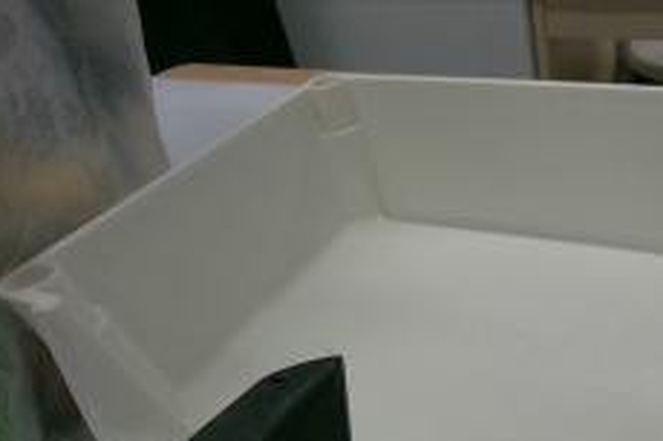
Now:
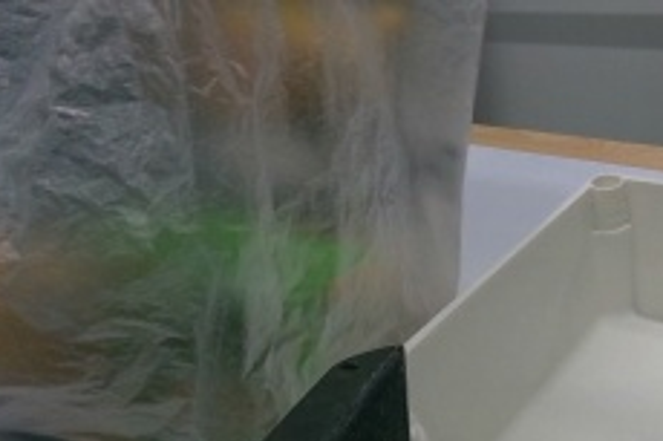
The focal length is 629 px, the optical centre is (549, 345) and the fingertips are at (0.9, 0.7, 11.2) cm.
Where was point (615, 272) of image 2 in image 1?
[354, 176]
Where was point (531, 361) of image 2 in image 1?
[263, 263]
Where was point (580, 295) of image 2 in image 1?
[317, 200]
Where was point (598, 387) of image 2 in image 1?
[346, 286]
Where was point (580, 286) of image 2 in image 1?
[316, 190]
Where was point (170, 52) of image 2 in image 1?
out of view
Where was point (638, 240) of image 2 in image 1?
[372, 140]
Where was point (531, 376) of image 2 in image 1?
[266, 278]
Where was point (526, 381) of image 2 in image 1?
[259, 284]
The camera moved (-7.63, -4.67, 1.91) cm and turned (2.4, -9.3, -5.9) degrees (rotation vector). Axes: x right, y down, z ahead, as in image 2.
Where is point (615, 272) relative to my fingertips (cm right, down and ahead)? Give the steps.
In image 1: (354, 176)
Lens distortion: small
Without the rotation = (354, 176) rotated by (-2.4, 9.3, 5.9) degrees = (479, 196)
Shift in x = 479 - 615 = -136 px
Pixels from centre = 479 - 549 = -70 px
Depth = (focal length * move right - pixels from centre * move ahead) / shift = (629 * (-7.63) - (-70) * 1.91) / (-136) = (-4799.27 - (-133.7)) / (-136) = -4665.57 / (-136) = 34.3 cm
Right of the camera = (x - centre x) * depth / focal length = (615 - 549) * 34.3 / 629 = 3.6 cm
Down from the camera = (y - centre y) * depth / focal length = (272 - 345) * 34.3 / 629 = -4.0 cm
From the fingertips = (right, down, depth) - fingertips = (3.6, -4.0, 34.3) - (0.9, 0.7, 11.2) = (2.7, -4.7, 23.1) cm
Between the fingers? no
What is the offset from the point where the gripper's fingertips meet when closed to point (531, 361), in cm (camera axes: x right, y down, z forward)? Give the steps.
In image 1: (263, 263)
Lens distortion: small
Without the rotation = (263, 263) rotated by (-2.4, 9.3, 5.9) degrees = (387, 271)
Shift in x = 387 - 531 = -144 px
Pixels from centre = 387 - 549 = -162 px
Depth = (focal length * move right - pixels from centre * move ahead) / shift = (629 * (-7.63) - (-162) * 1.91) / (-144) = (-4799.27 - (-309.42)) / (-144) = -4489.85 / (-144) = 31.2 cm
Right of the camera = (x - centre x) * depth / focal length = (531 - 549) * 31.2 / 629 = -0.9 cm
Down from the camera = (y - centre y) * depth / focal length = (361 - 345) * 31.2 / 629 = 0.8 cm
From the fingertips = (right, down, depth) - fingertips = (-0.9, 0.8, 31.2) - (0.9, 0.7, 11.2) = (-1.8, 0.1, 20.0) cm
Between the fingers? no
